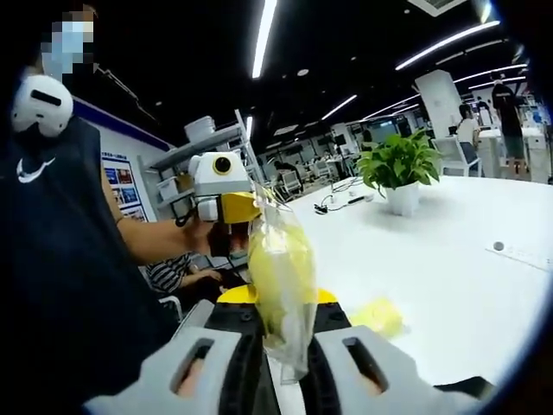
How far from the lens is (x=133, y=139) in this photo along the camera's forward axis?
6.217ft

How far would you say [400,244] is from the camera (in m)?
0.462

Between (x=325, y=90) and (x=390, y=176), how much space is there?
419.0 centimetres

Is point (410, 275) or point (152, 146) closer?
point (410, 275)

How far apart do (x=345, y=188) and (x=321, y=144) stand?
182.22 inches

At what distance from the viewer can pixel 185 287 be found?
3.276ft

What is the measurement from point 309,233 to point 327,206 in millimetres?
349

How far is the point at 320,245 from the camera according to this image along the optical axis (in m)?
0.693

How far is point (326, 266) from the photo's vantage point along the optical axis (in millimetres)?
534

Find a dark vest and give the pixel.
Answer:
[60,259]

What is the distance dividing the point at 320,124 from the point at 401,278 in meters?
5.962

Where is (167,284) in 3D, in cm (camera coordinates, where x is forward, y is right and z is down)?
(93.5, -71.9, 51.7)

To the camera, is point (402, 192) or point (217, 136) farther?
point (217, 136)

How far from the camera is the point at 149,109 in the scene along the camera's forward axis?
6.999 ft

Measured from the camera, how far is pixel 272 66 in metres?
2.386

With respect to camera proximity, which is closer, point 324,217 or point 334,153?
point 324,217

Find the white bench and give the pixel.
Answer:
[449, 285]

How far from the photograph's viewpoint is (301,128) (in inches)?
217.67

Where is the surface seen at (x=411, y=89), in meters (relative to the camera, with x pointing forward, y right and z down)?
(3.357, 3.824, -3.315)
